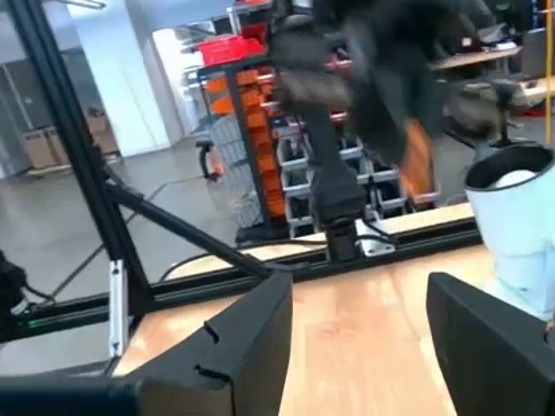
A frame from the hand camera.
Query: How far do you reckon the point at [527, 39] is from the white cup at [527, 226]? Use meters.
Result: 2.316 meters.
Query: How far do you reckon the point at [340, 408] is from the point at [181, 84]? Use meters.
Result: 5.564 meters.
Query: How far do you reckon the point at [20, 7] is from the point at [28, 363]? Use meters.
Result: 2.245 meters.
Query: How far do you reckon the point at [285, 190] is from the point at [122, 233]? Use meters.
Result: 1.791 meters.
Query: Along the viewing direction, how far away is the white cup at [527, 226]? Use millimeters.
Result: 451 millimeters.
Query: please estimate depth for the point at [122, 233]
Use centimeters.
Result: 71.6 centimeters.
